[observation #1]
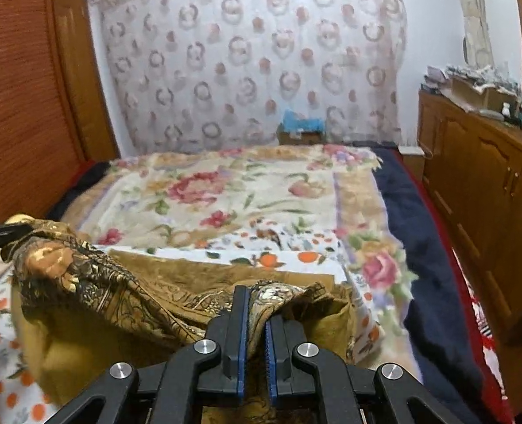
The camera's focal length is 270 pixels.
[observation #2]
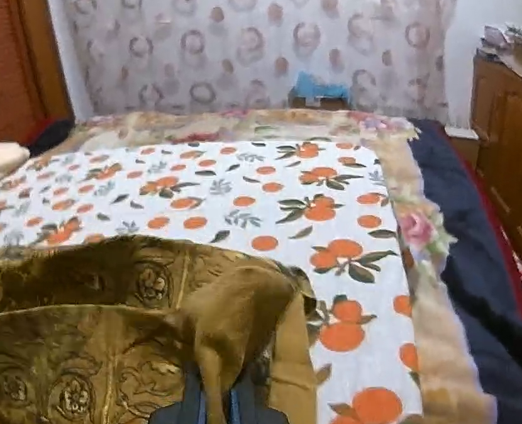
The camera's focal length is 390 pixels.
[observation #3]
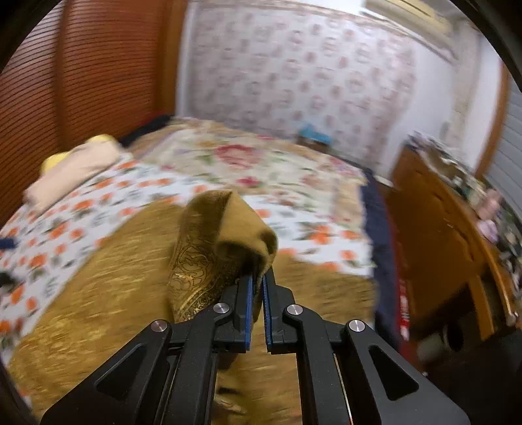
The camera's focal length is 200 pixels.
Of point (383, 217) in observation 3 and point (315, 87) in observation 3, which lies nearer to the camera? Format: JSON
{"value": "point (383, 217) in observation 3"}

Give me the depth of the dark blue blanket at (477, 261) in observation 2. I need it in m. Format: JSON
{"value_m": 0.68}

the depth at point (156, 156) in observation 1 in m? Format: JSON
{"value_m": 1.39}

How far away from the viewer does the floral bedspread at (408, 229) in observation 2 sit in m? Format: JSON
{"value_m": 0.77}

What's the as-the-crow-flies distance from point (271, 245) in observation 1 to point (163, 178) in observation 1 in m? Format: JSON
{"value_m": 0.81}

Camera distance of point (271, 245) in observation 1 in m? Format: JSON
{"value_m": 0.61}

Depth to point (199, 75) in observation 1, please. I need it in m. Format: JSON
{"value_m": 1.79}

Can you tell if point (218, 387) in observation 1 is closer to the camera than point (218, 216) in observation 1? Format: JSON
{"value": true}

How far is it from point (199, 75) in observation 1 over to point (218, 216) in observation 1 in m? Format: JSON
{"value_m": 1.40}

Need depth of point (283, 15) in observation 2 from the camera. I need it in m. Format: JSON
{"value_m": 1.95}

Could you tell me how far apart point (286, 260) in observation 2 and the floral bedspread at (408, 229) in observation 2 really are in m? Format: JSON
{"value_m": 0.56}

